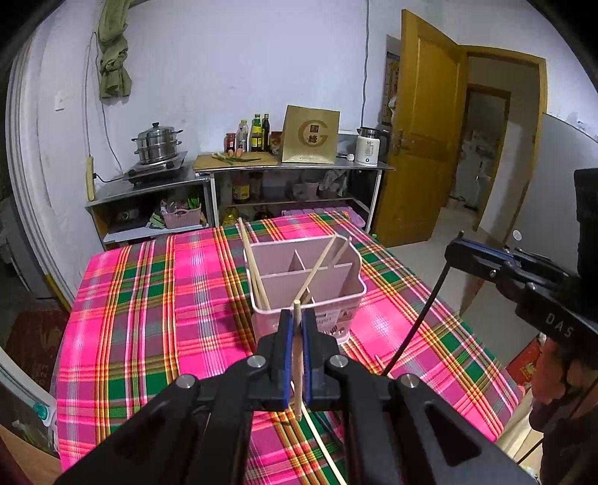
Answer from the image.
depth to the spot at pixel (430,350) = 325 millimetres
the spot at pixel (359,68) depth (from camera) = 1233 millimetres
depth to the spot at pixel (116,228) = 1043 millimetres
